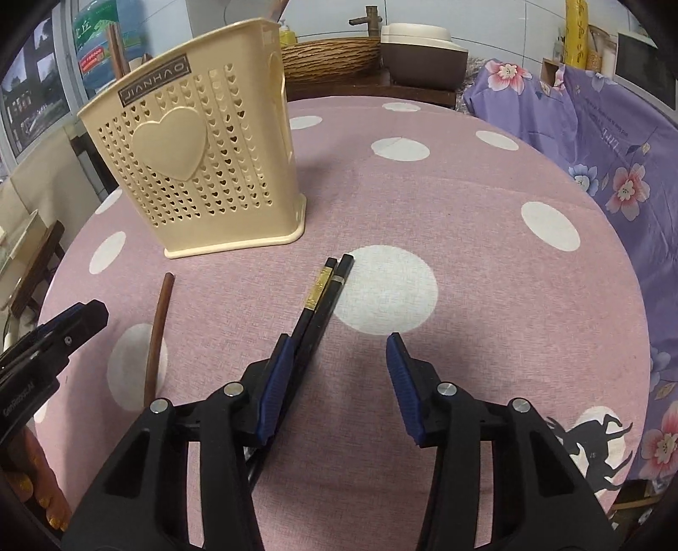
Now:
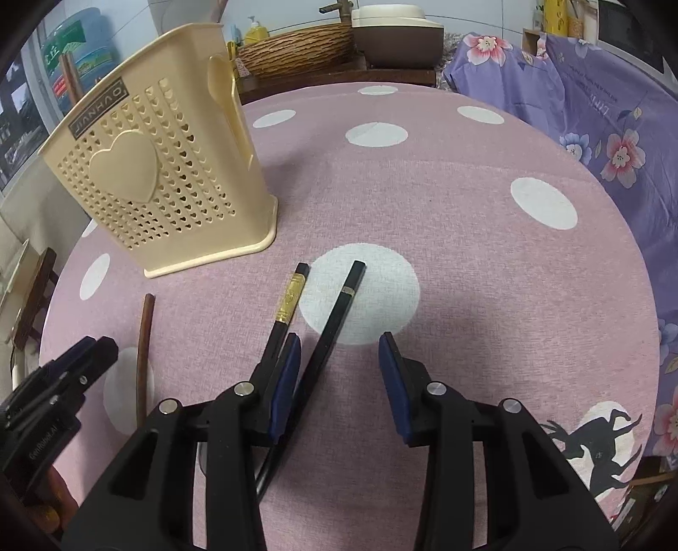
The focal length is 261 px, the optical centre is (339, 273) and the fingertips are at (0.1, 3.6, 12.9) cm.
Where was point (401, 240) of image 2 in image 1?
[422, 246]
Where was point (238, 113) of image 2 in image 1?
[284, 110]
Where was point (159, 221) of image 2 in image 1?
[193, 201]
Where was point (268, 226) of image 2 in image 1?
[297, 221]
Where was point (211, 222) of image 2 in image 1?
[246, 209]
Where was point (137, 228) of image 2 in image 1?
[168, 205]
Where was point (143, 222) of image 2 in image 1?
[176, 201]
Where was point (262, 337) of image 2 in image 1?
[287, 322]
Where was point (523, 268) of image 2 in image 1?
[529, 280]
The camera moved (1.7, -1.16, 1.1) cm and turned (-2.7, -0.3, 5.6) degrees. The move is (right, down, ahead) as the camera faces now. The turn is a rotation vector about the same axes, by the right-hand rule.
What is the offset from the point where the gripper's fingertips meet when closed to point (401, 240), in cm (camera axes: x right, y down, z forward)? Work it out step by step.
In image 1: (422, 246)
Lens distortion: too large to triangulate
Estimated depth ≈ 16.7 cm
Right of the camera = (x - centre x) × depth / focal length = (401 - 339) × 16.7 / 261 = 4.0 cm
Down from the camera = (y - centre y) × depth / focal length = (240 - 273) × 16.7 / 261 = -2.1 cm
From the fingertips = (right, down, depth) - fingertips = (4.0, -2.1, 16.7) - (0.1, 3.6, 12.9) = (3.9, -5.7, 3.8) cm
Between the fingers? no
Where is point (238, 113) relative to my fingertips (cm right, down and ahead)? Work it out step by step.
In image 1: (284, 110)
Lens distortion: too large to triangulate
Estimated depth ≈ 13.5 cm
Right of the camera ≈ -6.5 cm
Down from the camera ≈ -10.2 cm
From the fingertips = (right, down, depth) - fingertips = (-6.5, -10.2, 13.5) - (0.1, 3.6, 12.9) = (-6.6, -13.8, 0.6) cm
Between the fingers? no
